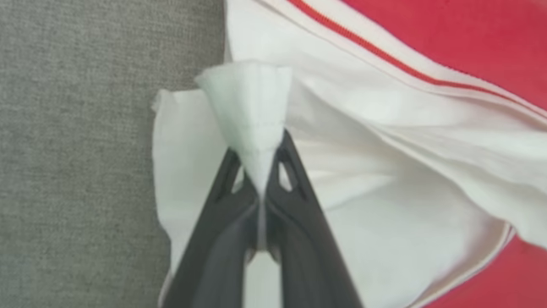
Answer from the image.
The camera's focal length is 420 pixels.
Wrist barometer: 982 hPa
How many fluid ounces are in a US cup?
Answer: 8 fluid ounces
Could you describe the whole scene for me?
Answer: A dark gripper is pinching a fold of white fabric, seen from above. The fabric is part of a larger piece of red and white cloth with a red stripe, lying loosely folded. Beneath it is a plain grey surface with a woven look.
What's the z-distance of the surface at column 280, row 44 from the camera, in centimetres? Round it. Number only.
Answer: 14
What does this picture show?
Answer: It shows a dark two-fingered gripper holding a bit of white cloth from a red and white piece of fabric on a grey surface.
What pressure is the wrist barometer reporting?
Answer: The wrist barometer reads 982 hPa.
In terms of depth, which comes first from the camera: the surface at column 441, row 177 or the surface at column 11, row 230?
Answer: surface at column 11, row 230
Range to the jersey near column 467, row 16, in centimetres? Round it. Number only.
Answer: 18
